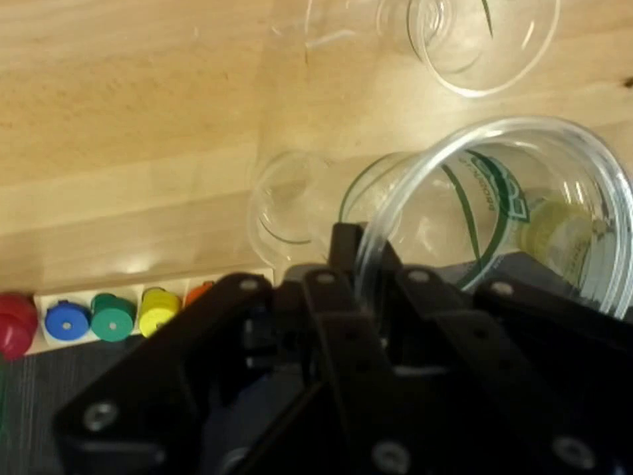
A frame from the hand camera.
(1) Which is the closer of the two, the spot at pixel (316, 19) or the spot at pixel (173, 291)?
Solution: the spot at pixel (316, 19)
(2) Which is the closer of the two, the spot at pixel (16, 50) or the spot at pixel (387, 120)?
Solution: the spot at pixel (16, 50)
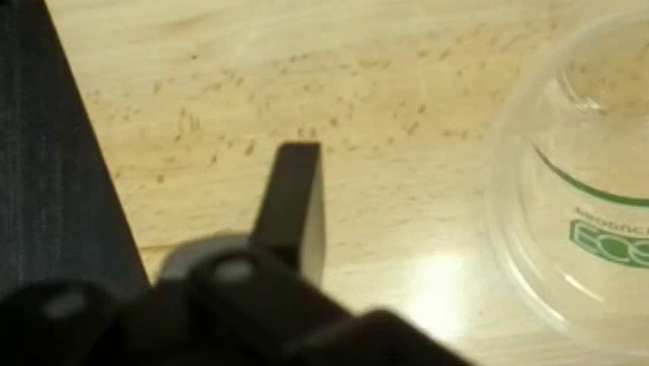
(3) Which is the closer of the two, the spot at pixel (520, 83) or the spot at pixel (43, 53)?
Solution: the spot at pixel (520, 83)
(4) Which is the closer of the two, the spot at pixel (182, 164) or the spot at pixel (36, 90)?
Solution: the spot at pixel (182, 164)
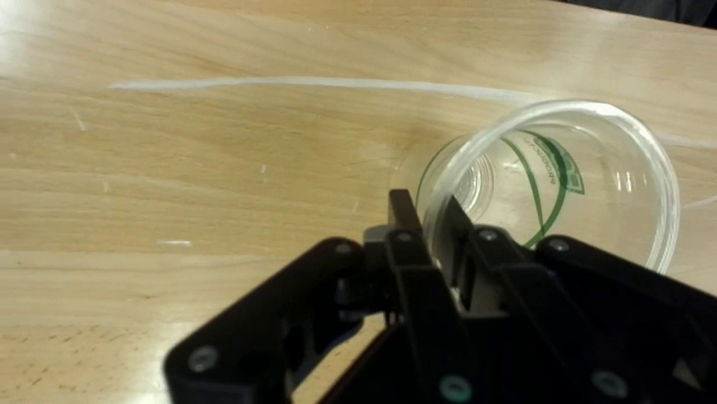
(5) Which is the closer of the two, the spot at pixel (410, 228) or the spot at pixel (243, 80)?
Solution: the spot at pixel (410, 228)
